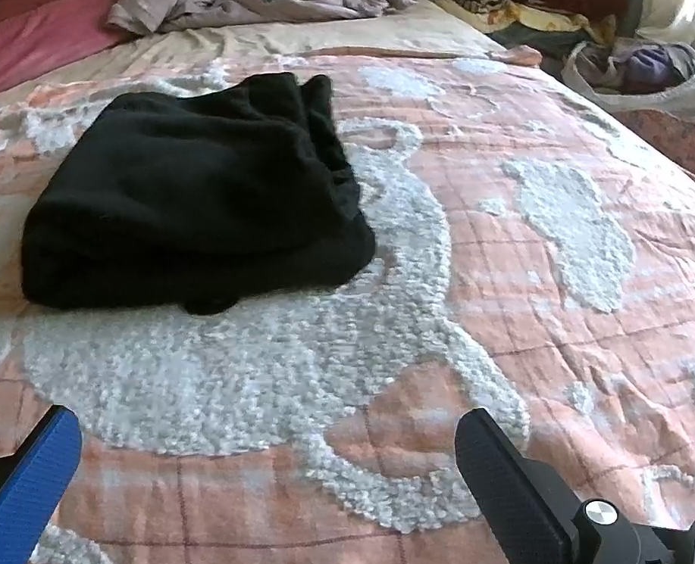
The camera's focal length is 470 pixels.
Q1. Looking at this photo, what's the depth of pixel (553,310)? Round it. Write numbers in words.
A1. Twenty-three centimetres

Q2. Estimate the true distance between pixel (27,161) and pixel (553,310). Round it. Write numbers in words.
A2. Forty-eight centimetres

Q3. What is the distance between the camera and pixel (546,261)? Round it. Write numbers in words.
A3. Twenty-six centimetres

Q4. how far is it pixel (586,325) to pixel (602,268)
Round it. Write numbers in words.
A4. Six centimetres

